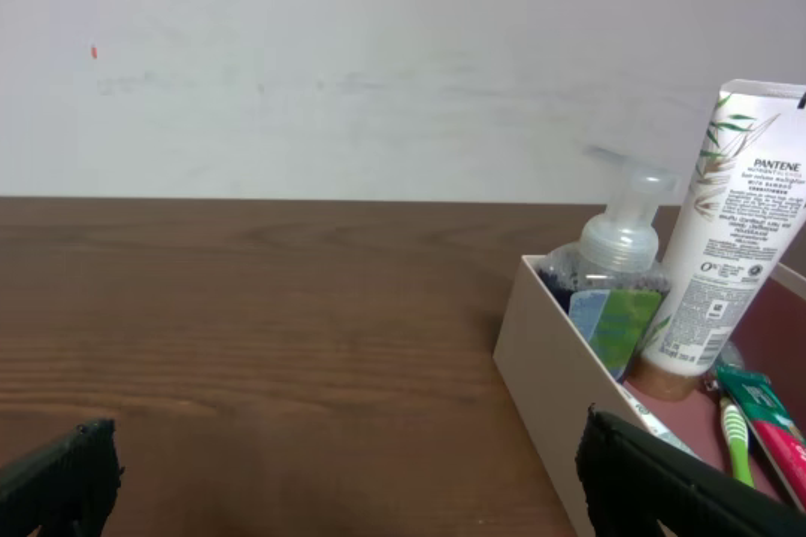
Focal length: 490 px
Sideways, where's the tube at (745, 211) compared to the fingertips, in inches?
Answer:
right: 9.2 inches
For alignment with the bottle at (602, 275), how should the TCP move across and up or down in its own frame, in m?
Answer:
right: 0.157 meters and down: 0.058 meters
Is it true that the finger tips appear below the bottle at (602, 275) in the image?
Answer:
yes
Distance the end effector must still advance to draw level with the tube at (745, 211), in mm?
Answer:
192 millimeters
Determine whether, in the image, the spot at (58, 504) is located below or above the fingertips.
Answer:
below
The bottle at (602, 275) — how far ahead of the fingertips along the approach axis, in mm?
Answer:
188 millimeters
